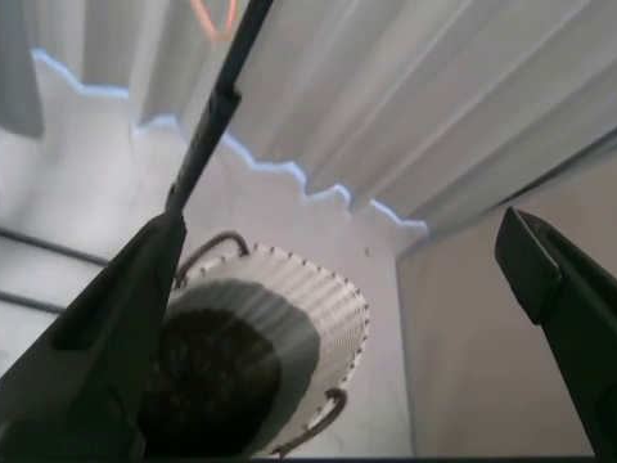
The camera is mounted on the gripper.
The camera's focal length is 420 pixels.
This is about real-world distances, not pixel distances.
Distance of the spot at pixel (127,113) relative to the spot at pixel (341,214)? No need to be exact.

0.8m

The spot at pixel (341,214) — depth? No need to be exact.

1.5m

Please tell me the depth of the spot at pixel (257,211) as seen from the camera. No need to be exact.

1.4m

